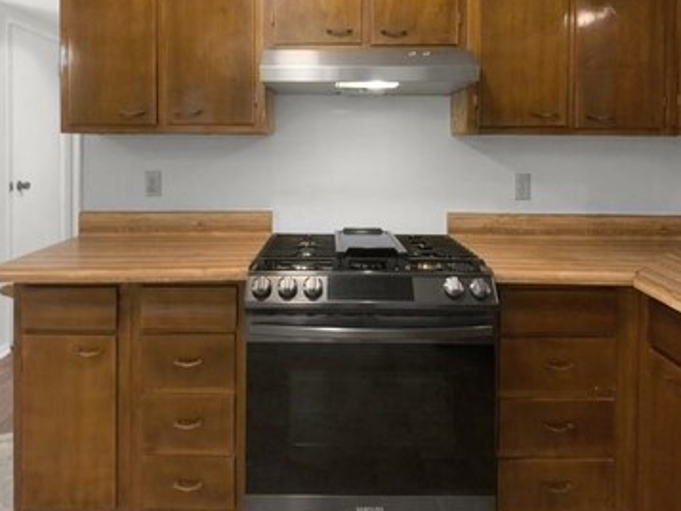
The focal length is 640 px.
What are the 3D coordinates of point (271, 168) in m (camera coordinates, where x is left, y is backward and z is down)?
(0.32, -2.86, -0.40)

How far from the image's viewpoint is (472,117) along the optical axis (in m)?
2.57

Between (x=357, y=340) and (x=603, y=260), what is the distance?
1028 mm

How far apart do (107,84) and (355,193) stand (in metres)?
1.16

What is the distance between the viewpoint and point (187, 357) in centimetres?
223

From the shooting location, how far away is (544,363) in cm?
232

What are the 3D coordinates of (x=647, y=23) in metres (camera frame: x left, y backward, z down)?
(-1.24, -2.55, -0.94)

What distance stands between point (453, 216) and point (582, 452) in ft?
3.54

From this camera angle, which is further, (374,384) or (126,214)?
(126,214)

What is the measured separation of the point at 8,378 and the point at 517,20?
133 inches

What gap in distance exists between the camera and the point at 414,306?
2089 mm

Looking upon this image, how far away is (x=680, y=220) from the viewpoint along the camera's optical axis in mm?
2954

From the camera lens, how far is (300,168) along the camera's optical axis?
2.87 m

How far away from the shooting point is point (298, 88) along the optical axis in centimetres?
262

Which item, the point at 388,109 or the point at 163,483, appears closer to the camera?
the point at 163,483

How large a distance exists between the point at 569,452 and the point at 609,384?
28cm

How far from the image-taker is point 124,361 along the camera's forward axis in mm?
2221

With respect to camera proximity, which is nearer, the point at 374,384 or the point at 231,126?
the point at 374,384

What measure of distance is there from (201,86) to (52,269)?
0.92m

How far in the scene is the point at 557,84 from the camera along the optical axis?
256 centimetres

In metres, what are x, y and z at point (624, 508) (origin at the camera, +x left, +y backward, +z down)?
(-0.99, -2.39, 0.87)
